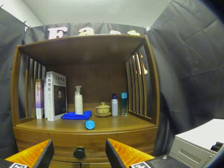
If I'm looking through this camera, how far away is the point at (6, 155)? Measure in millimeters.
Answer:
447
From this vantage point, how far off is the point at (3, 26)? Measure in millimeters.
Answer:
644
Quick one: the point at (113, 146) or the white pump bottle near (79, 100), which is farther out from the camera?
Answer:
white pump bottle near (79, 100)
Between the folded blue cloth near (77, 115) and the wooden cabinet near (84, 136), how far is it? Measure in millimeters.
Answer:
216
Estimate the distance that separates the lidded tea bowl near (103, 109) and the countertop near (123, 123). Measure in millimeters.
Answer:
175
